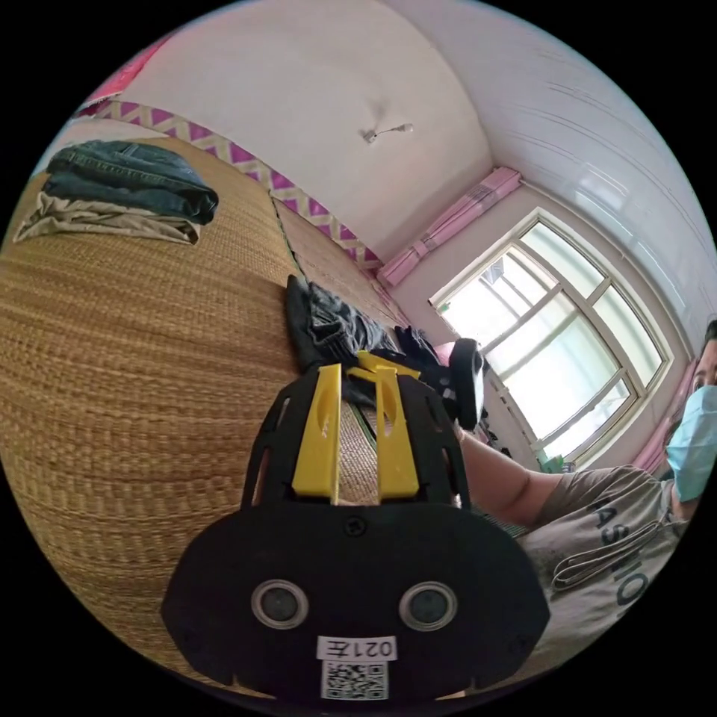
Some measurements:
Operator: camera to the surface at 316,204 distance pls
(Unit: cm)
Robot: 147.7 cm
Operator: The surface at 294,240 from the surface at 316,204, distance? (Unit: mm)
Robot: 1091 mm
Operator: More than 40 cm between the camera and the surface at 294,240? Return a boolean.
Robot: true
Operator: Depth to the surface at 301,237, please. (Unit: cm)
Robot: 92.9 cm
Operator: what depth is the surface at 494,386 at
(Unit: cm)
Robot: 154.9 cm
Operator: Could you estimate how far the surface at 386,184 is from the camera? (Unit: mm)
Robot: 1537 mm
